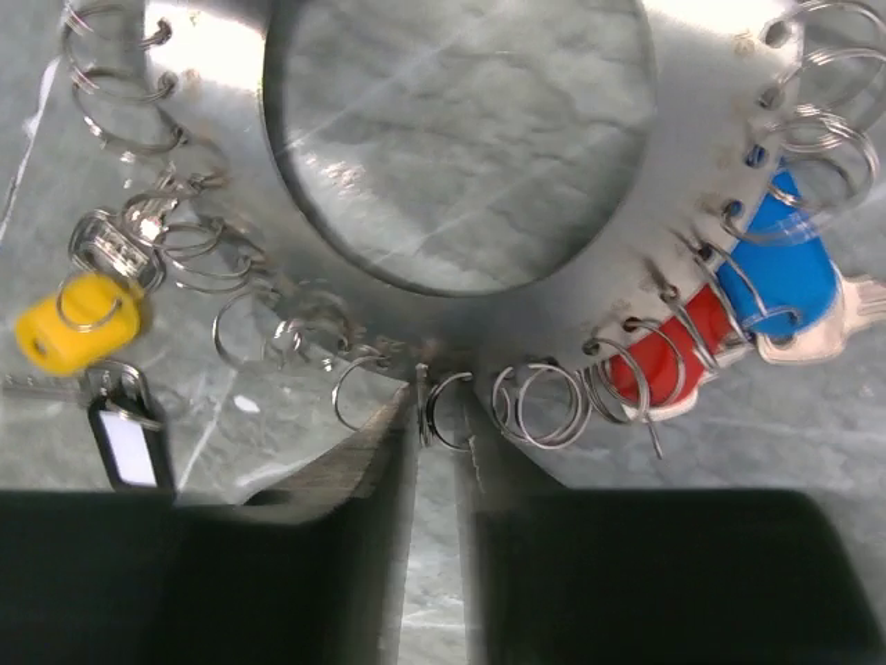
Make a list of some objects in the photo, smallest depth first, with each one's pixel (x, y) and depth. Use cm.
metal ring plate: [712, 63]; 11.0 cm
blue key: [796, 284]; 12.2 cm
silver key: [860, 304]; 12.8 cm
metal key ring: [669, 294]; 13.0 cm
metal key ring: [652, 326]; 13.4 cm
red key: [658, 362]; 13.7 cm
metal key ring: [110, 139]; 13.9 cm
metal key ring: [593, 376]; 14.3 cm
metal key ring: [215, 233]; 14.4 cm
yellow key tag: [92, 316]; 15.4 cm
metal key ring: [565, 438]; 15.4 cm
metal key ring: [429, 413]; 15.6 cm
metal key ring: [231, 360]; 16.1 cm
metal key ring: [150, 424]; 16.7 cm
silver key: [100, 378]; 17.0 cm
black key tag: [132, 444]; 17.5 cm

